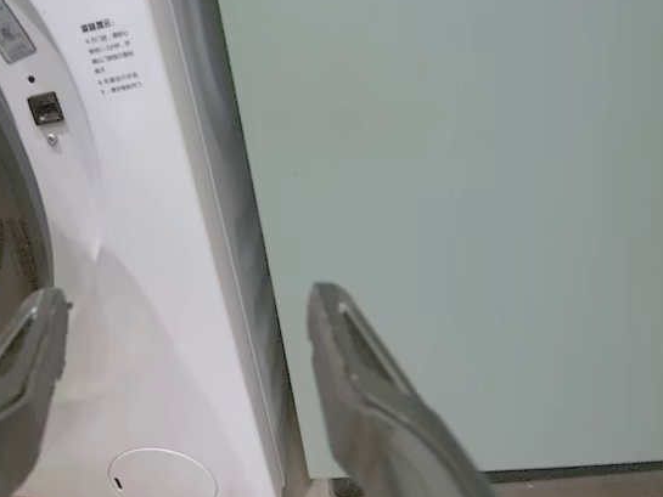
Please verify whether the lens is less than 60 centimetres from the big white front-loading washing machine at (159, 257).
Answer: yep
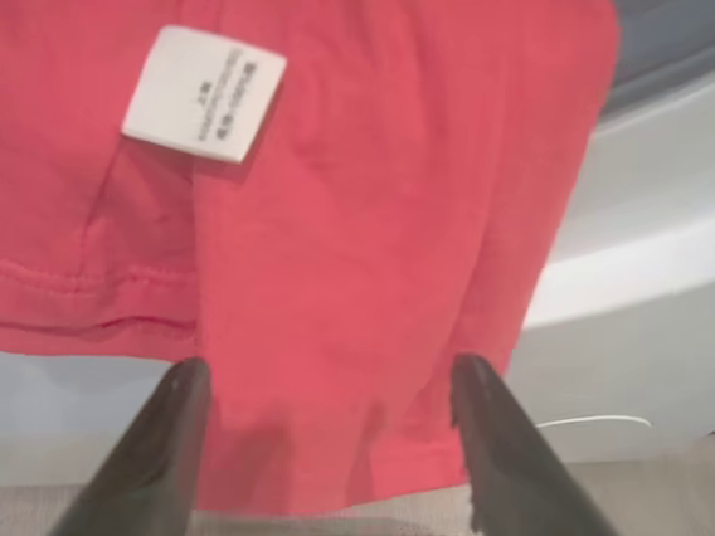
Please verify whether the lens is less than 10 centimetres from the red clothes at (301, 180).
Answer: nope
